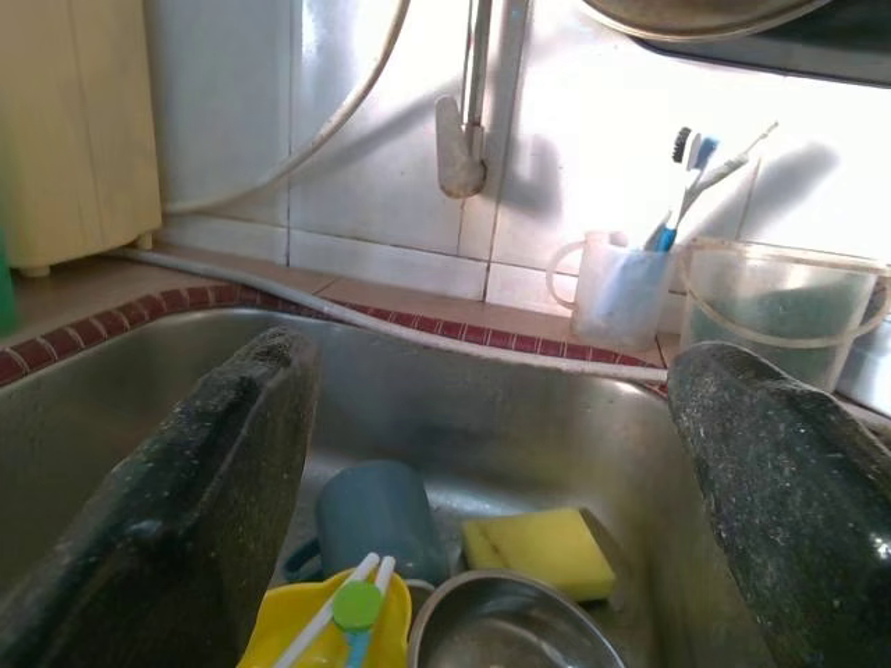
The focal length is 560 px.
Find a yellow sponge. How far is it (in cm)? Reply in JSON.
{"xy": [536, 551], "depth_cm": 39.7}
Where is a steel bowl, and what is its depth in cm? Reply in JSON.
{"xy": [507, 633], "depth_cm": 33.1}
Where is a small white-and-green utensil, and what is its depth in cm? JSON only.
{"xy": [357, 601], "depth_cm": 27.9}
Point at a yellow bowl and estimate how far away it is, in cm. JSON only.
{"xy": [323, 636], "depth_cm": 26.5}
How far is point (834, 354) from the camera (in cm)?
34.8
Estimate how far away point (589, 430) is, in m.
0.411
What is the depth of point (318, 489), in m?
0.453
